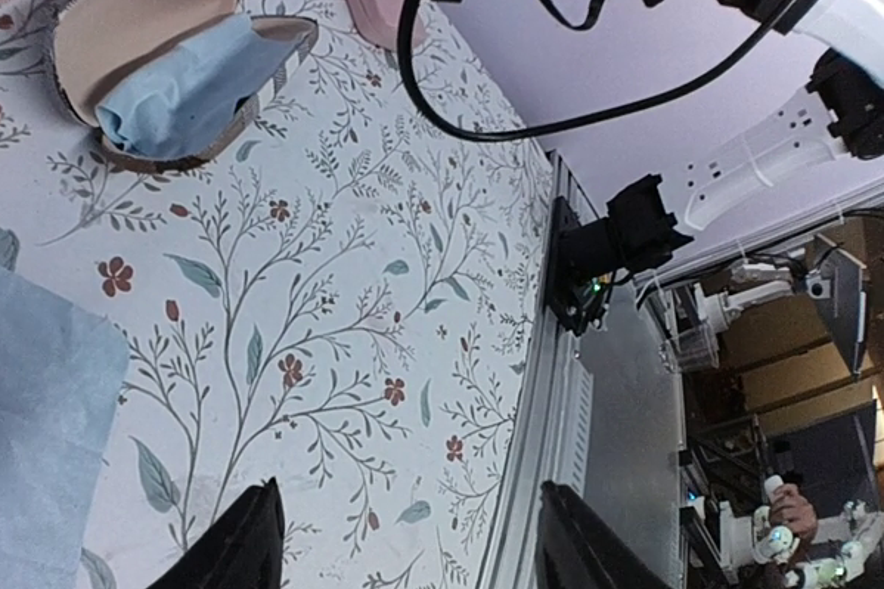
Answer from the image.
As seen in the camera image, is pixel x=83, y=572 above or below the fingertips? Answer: below
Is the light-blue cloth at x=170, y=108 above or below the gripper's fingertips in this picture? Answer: above
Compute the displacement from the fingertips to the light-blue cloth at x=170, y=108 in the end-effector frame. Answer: left: 0.115 metres, up: 0.058 metres, forward: 0.163 metres
